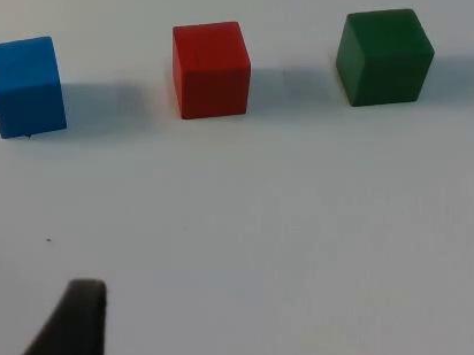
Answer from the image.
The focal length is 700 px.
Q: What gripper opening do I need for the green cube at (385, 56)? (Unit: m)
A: 0.074
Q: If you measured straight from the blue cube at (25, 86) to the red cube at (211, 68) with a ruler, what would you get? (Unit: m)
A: 0.130
